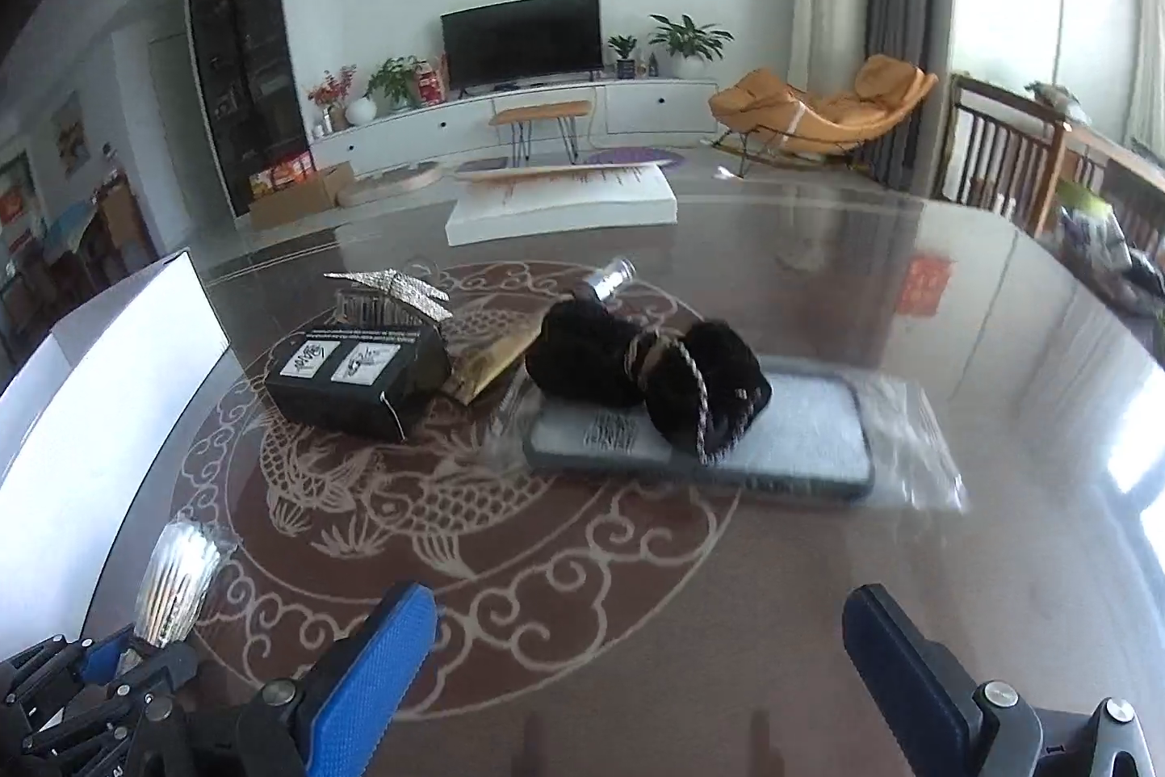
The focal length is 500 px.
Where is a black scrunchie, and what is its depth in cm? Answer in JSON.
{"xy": [651, 379], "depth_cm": 21.2}
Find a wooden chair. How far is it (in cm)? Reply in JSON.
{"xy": [1006, 157], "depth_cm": 142.9}
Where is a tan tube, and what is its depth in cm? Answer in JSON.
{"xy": [499, 363], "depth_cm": 26.6}
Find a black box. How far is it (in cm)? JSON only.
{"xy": [358, 379], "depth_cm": 22.8}
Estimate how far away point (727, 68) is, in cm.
218.9
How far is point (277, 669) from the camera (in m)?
0.156
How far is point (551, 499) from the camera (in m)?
0.218
